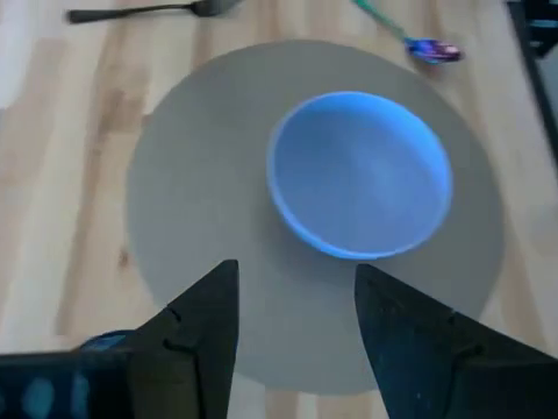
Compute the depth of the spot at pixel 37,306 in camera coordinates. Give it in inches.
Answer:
12.7
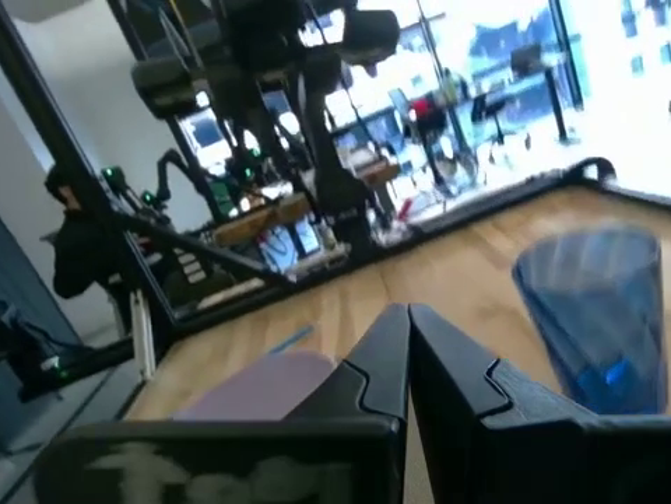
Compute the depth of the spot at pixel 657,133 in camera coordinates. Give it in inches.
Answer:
127.8
